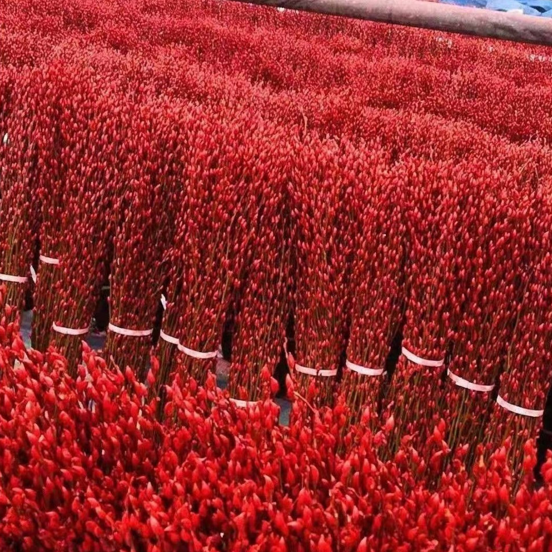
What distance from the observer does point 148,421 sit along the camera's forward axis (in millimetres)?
1801

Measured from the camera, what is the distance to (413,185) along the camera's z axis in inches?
109

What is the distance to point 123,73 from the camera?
4.09 metres

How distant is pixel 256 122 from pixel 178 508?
194 cm

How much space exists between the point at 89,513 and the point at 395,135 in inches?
112

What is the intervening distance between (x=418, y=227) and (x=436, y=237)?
0.08 meters

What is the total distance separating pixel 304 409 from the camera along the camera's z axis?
1953mm

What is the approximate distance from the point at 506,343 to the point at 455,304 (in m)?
0.27

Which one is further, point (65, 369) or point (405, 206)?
point (405, 206)

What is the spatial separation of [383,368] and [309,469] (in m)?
1.26

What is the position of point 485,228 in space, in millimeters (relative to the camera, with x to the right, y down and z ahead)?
(777, -176, 2620)

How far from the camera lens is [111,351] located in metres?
3.01

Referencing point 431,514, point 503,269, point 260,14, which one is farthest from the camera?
point 260,14

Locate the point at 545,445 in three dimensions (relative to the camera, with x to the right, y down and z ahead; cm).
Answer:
(133, 84, 349)

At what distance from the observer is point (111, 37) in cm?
570

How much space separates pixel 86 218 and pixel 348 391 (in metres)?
1.25

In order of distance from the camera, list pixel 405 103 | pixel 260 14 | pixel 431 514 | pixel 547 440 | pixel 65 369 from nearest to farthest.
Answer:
pixel 431 514 < pixel 65 369 < pixel 547 440 < pixel 405 103 < pixel 260 14

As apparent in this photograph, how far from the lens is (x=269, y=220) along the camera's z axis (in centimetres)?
277

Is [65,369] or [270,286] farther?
[270,286]

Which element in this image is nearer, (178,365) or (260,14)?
(178,365)

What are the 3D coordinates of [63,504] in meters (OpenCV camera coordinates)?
(-0.48, 0.52, 1.61)

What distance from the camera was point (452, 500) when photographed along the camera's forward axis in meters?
1.66

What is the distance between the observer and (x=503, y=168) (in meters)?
3.51
